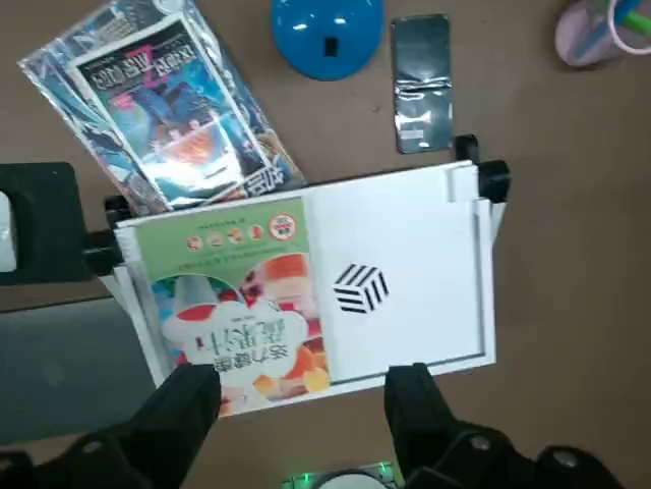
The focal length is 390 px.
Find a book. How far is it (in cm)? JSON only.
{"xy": [231, 297], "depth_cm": 44.1}
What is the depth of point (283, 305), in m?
0.450
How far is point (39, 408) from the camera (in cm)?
59.3
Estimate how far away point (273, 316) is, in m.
0.454
